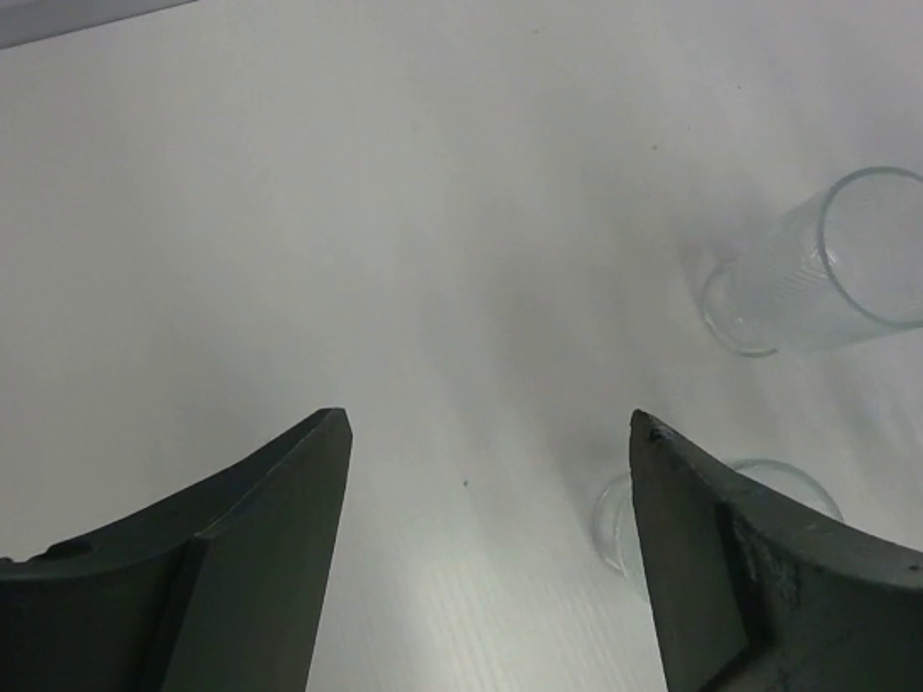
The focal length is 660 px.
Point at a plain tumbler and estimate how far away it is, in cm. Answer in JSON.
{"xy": [866, 262], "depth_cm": 31.0}
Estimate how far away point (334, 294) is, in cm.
34.0
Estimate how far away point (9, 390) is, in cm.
31.2
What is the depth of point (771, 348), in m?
0.344
